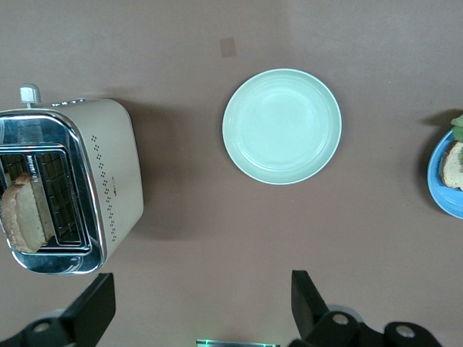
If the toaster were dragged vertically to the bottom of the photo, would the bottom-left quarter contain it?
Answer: yes
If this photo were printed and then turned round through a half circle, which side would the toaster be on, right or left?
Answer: right
